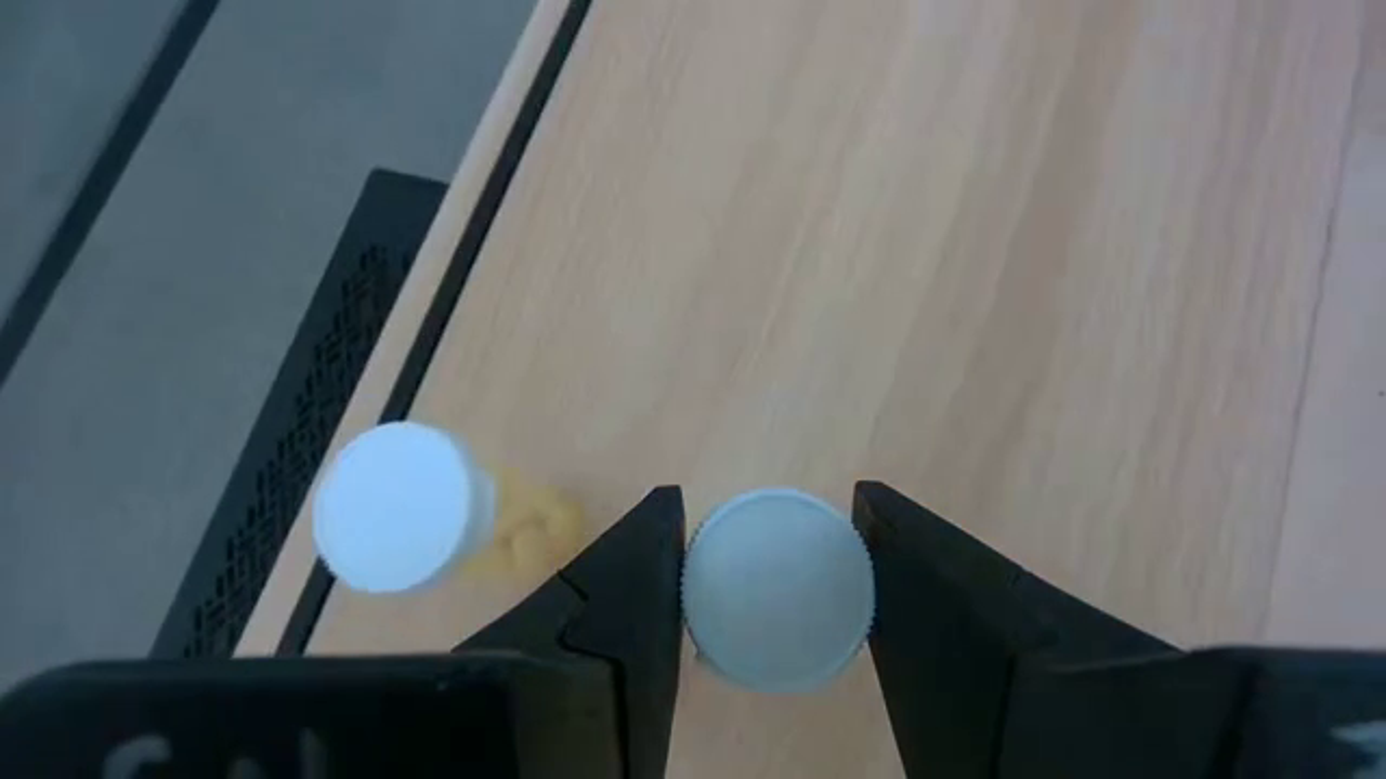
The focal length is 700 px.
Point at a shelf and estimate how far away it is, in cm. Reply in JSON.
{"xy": [910, 241], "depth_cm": 17.4}
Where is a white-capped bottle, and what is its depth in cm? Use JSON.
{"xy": [778, 589], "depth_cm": 9.1}
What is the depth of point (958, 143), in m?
0.178
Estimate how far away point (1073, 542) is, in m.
0.151
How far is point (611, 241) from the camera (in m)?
0.184
